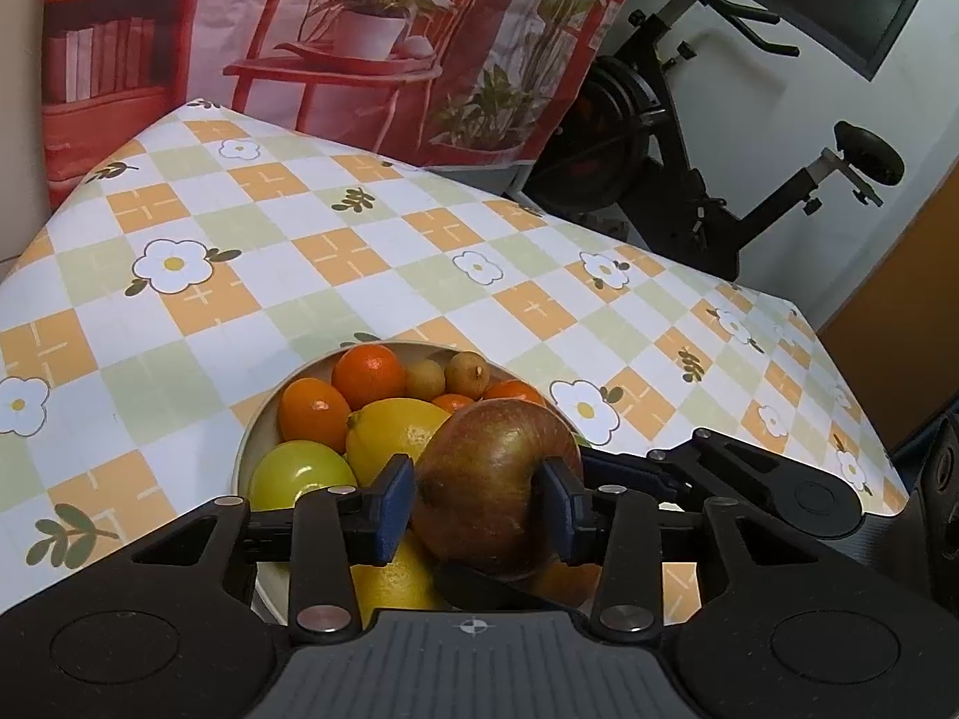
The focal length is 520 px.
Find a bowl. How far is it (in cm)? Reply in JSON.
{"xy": [245, 438], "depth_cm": 21.0}
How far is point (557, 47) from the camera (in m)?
1.06
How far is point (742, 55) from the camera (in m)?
1.21
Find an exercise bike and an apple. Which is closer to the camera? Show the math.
Exercise bike: pixel (669, 181), depth ≈ 126.5 cm
Apple: pixel (486, 487), depth ≈ 14.7 cm
Compare the depths: 14.7 < 126.5
Closer to the camera: apple
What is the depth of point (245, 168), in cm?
39.2
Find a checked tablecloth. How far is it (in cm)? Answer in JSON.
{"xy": [280, 225], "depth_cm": 35.7}
